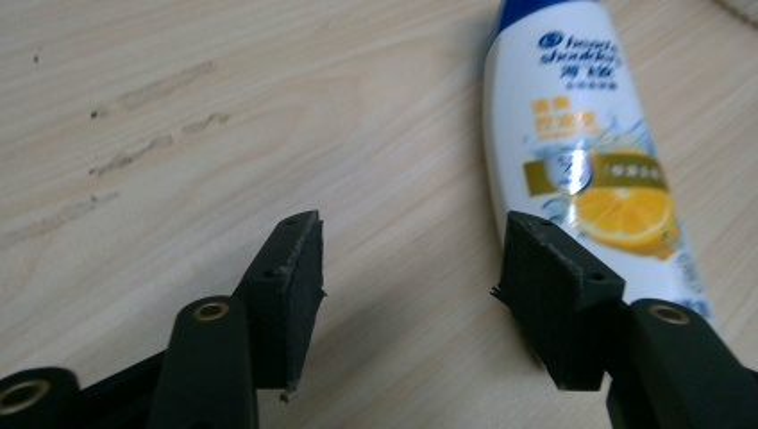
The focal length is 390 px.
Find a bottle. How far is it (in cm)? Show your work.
Position in the image: (572, 161)
Edges: (494, 201), (653, 146)
Size in the image = √((653 − 494)² + (201 − 146)²) = 168 px
Actual size ≈ 5.8 cm
Distance from the camera = focal length × actual size / size in the image = 390 × 5.8 / 168 = 13.5 cm
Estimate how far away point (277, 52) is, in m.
0.17
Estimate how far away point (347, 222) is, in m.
0.14
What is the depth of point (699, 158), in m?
0.18
